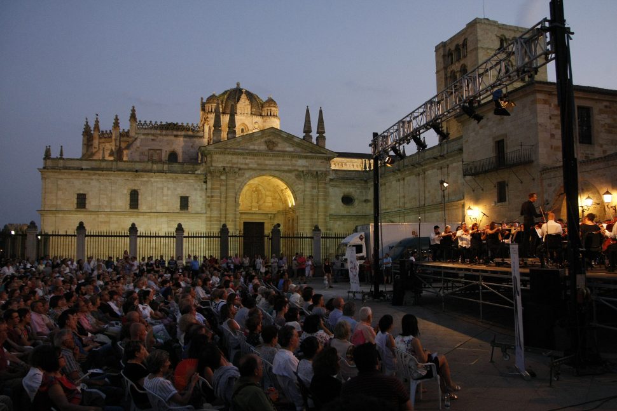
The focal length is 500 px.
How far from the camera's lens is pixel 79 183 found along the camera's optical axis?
38000mm

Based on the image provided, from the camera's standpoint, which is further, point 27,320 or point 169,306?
point 169,306

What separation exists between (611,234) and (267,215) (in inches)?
1351

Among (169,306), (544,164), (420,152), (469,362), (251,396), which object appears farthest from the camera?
(420,152)

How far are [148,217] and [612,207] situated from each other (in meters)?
31.1

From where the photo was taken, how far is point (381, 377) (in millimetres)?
3941

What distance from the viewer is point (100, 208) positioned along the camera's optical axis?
38.1m

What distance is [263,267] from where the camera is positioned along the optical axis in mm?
29250

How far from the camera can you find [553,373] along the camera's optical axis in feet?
25.3

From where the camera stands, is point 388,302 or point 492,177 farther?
point 492,177

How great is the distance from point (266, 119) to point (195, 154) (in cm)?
1292

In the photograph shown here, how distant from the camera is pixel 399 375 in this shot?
6.98m

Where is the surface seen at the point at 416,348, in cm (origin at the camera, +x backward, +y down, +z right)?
(-642, 185, 140)

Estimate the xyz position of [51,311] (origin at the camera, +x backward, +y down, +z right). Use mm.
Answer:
(-9180, 1968, -4755)

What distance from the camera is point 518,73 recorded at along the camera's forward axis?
1148 cm

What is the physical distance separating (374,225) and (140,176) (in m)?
27.2

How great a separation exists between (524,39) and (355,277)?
903 cm

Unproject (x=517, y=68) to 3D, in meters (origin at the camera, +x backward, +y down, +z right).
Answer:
(-11.20, -3.11, 4.72)

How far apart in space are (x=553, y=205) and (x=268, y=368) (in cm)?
2044

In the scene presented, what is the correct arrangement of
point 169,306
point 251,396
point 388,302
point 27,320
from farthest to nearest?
point 388,302
point 169,306
point 27,320
point 251,396

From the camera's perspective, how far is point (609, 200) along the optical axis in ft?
64.0

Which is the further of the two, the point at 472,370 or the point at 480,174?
the point at 480,174

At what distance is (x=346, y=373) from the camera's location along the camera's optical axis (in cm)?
616
